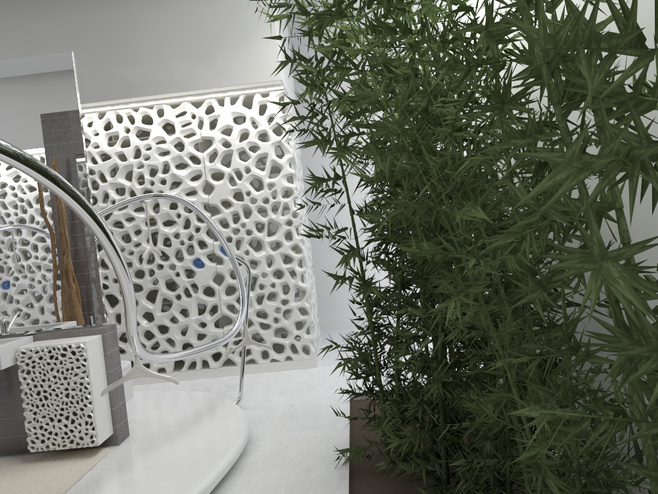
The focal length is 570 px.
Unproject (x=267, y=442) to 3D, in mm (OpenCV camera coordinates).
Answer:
(-456, 1453, 4230)

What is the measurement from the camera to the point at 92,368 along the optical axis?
152 inches

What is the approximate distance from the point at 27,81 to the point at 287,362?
3.79 meters

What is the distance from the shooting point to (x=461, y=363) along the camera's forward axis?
12.8ft

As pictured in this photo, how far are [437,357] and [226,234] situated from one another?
3792 mm

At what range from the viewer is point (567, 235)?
1385 millimetres

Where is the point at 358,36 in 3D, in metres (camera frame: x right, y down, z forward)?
(0.14, -1.04, 2.81)

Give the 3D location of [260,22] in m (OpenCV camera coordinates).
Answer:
(-0.71, -2.32, 5.88)

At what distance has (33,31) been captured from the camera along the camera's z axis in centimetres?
598

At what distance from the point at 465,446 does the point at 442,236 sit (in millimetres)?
1163

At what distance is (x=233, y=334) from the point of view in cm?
440

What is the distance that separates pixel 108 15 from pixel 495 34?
5368 mm

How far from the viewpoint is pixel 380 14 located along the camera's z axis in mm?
2637

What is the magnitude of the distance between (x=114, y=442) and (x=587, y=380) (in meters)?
3.48

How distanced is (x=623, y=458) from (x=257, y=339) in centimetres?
633

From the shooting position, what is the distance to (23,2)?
5.97 m

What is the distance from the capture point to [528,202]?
124 centimetres

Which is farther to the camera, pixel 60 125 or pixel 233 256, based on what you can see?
pixel 233 256

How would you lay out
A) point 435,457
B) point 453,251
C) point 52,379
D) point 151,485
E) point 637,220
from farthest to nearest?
point 52,379
point 151,485
point 435,457
point 637,220
point 453,251

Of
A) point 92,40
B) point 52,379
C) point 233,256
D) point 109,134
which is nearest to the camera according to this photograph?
point 52,379

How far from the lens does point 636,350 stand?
985 mm

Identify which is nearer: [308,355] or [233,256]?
[233,256]

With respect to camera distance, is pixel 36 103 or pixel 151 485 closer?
pixel 151 485
